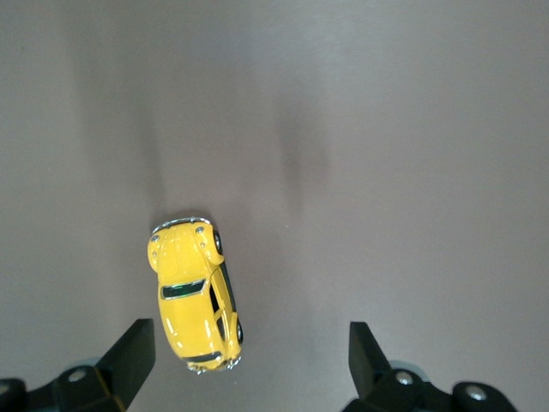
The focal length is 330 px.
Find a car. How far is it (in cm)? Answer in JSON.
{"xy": [193, 296], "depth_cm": 20.6}
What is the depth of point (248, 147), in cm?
22.4
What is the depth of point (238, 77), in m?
0.217
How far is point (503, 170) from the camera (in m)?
0.221
